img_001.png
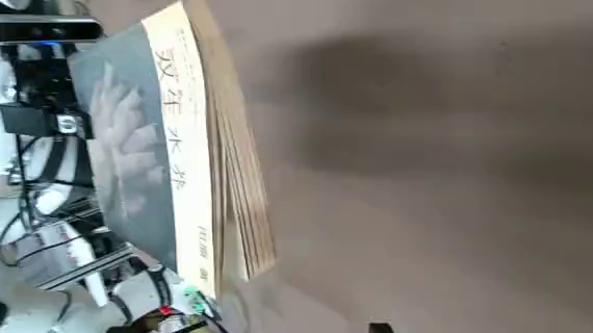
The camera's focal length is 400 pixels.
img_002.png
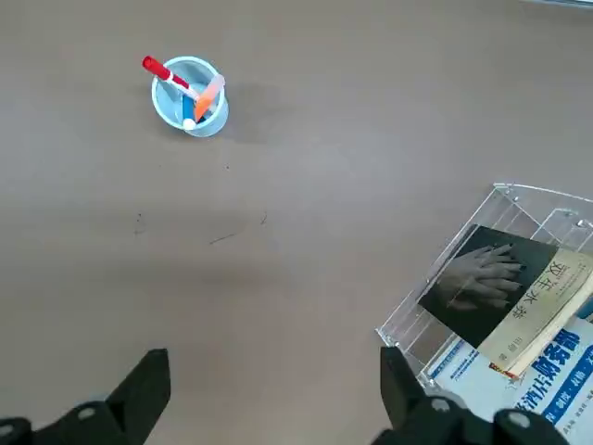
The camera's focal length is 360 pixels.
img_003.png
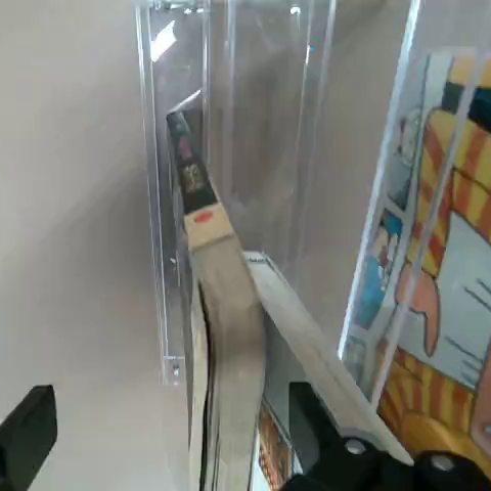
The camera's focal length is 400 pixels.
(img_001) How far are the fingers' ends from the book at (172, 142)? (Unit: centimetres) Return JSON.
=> {"value_cm": 16.1}
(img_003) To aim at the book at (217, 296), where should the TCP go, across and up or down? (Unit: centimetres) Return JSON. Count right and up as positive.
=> {"right_cm": 1.4, "up_cm": 4.7}
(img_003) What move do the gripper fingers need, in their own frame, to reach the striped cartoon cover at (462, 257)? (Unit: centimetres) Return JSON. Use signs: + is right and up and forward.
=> {"right_cm": 8.0, "up_cm": 5.7, "forward_cm": -4.3}
